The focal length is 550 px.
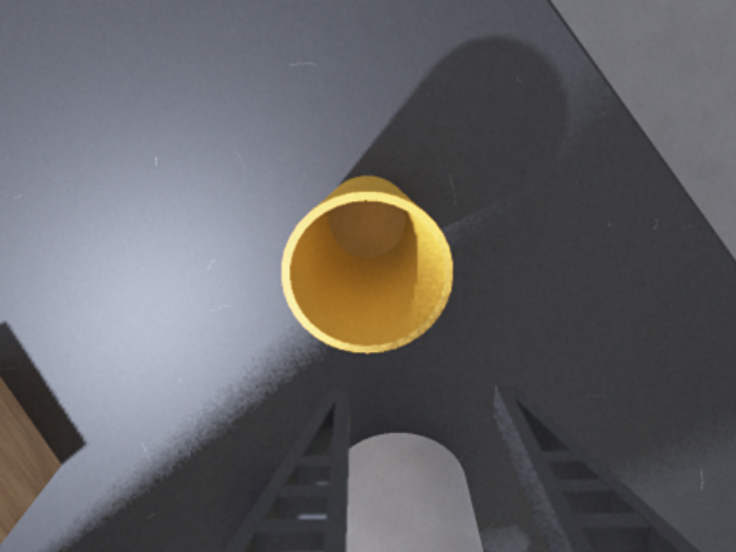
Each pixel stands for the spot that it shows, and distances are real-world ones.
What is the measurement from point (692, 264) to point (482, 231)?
0.116 metres

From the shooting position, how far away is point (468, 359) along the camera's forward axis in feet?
1.054

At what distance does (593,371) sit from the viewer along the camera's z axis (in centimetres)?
32.4

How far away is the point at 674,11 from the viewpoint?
3.365 feet

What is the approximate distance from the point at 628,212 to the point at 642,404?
121mm

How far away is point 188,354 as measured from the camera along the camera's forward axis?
0.320 meters

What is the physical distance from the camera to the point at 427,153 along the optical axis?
0.920 ft

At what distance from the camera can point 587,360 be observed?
0.322 m

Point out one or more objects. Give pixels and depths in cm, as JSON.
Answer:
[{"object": "mug", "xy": [415, 537], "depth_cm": 26.3}, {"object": "cup", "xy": [366, 269], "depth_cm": 28.3}]

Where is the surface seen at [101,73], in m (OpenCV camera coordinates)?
(-0.130, -0.098, 0.267)

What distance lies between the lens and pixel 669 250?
0.298 metres

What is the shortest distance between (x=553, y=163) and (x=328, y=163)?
11.4 centimetres

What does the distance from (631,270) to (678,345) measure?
5.7cm

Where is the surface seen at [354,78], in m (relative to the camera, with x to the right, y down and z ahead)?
(-0.007, -0.095, 0.268)

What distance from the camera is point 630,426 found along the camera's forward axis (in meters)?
0.337
